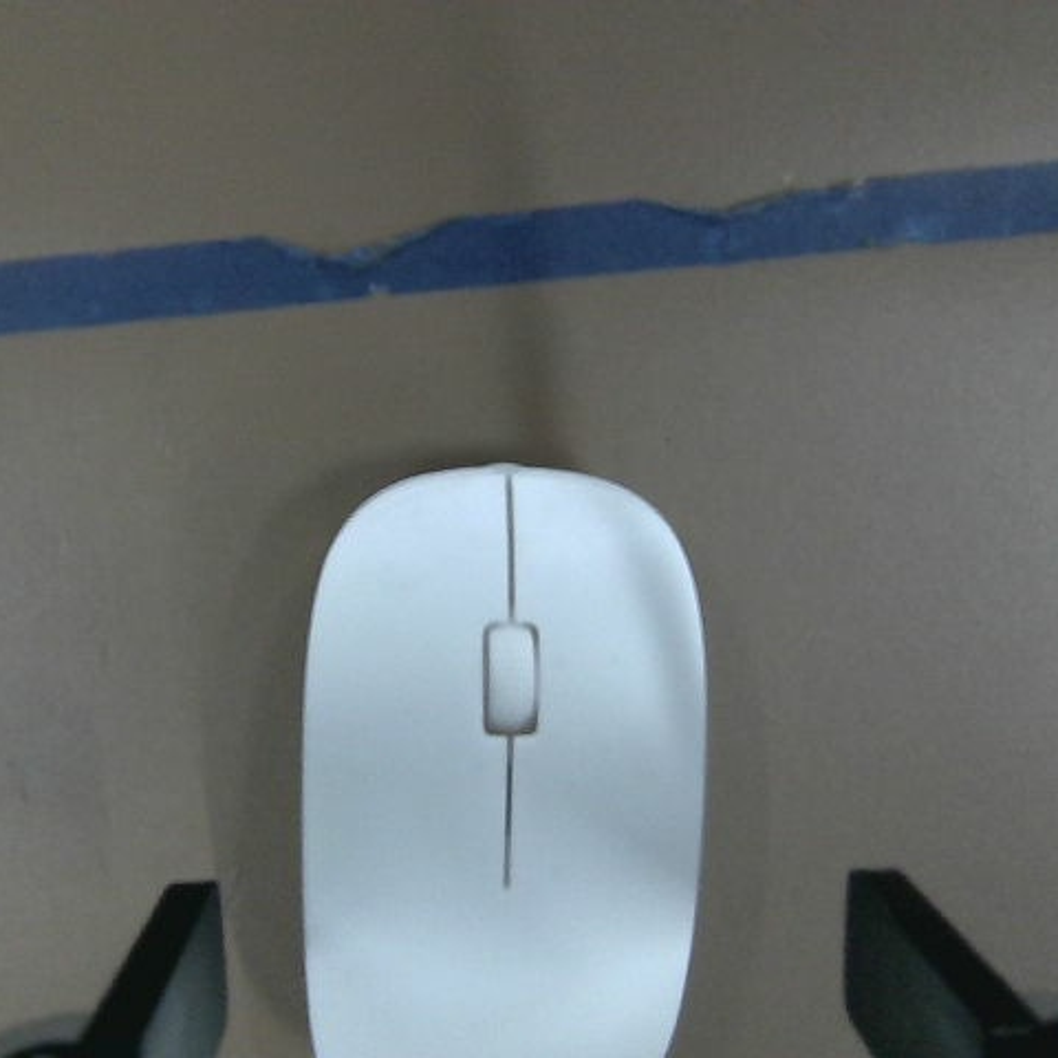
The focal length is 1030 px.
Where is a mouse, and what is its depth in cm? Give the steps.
Position in the image: (503, 750)
Edge pixels: (303, 761), (704, 761)
Span in pixels = 704 - 303 = 401 px
Real span ~ 5.7 cm
Depth = focal length * real span / span in pixels = 1030 * 5.7 / 401 = 14.6 cm
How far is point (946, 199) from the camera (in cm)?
15.0
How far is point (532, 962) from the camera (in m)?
0.15
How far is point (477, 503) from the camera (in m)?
0.14
